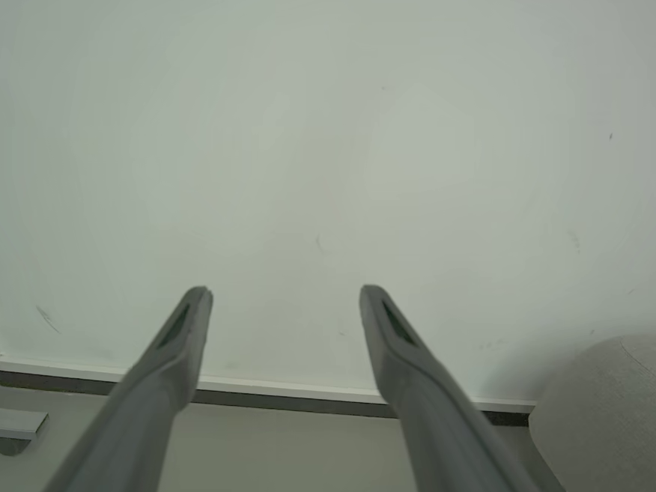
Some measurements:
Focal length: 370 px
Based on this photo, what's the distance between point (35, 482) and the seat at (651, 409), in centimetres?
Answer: 88.4
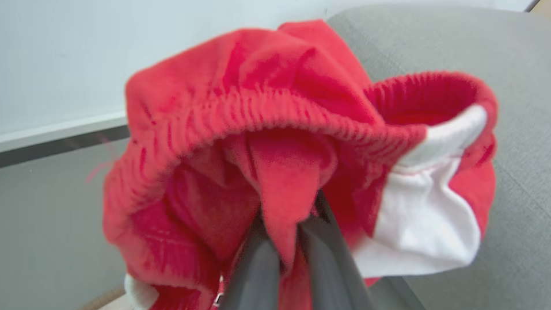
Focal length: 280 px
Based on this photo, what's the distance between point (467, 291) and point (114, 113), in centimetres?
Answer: 62.8
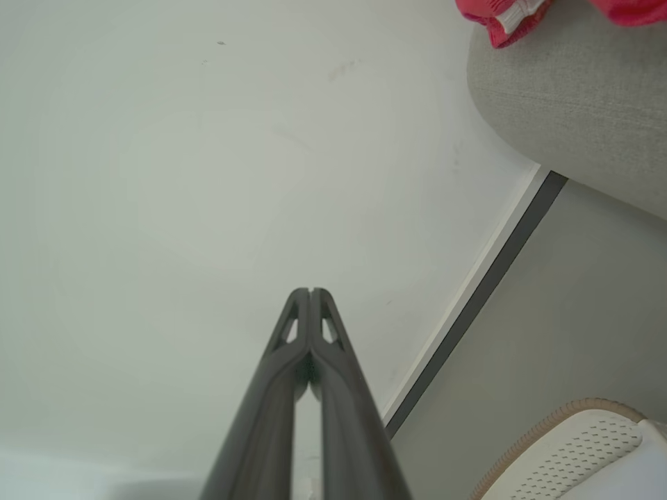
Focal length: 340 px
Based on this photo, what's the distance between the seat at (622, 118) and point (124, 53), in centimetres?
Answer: 53.6
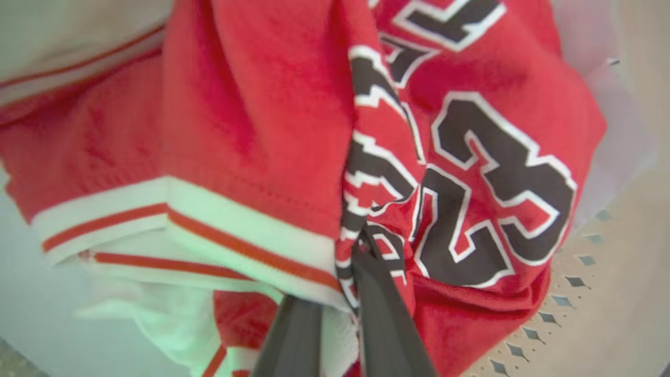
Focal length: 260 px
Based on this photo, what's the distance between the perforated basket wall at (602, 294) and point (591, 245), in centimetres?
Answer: 2.3
